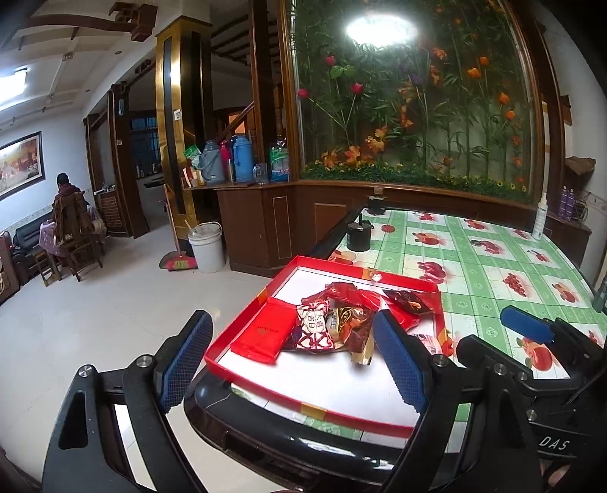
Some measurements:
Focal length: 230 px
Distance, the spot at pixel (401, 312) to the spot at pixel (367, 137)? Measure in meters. 1.36
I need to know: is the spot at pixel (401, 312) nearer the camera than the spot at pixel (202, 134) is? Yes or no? Yes.
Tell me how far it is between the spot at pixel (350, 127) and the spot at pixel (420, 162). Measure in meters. 0.52
